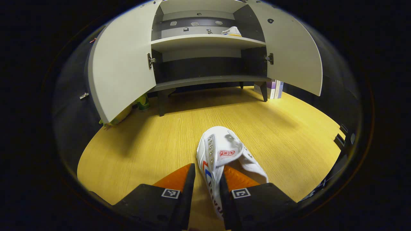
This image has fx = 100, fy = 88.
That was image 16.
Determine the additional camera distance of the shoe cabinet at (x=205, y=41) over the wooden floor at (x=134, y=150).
About 3.4 inches
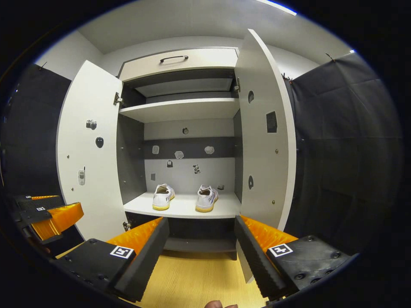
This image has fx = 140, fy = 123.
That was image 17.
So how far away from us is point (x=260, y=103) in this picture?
About 9.9 inches
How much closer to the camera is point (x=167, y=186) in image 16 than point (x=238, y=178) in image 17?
21.1 inches
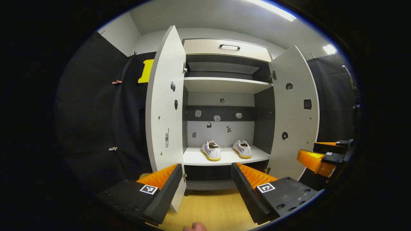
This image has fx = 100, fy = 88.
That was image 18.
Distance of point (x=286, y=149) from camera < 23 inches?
Yes
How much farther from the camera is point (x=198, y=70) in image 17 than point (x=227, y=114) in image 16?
3.1 inches
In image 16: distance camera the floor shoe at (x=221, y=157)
About 6.0 inches
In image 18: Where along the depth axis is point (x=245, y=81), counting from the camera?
About 18.7 inches
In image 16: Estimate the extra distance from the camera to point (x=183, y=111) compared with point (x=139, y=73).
About 8.1 inches
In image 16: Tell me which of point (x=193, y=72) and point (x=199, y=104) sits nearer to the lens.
Point (x=199, y=104)
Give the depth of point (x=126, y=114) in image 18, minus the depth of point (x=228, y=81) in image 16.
17.3 inches
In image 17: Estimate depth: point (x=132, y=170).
About 22.8 inches
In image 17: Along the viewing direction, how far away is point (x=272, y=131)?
About 8.6 inches
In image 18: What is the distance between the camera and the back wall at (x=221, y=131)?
About 28.0 inches
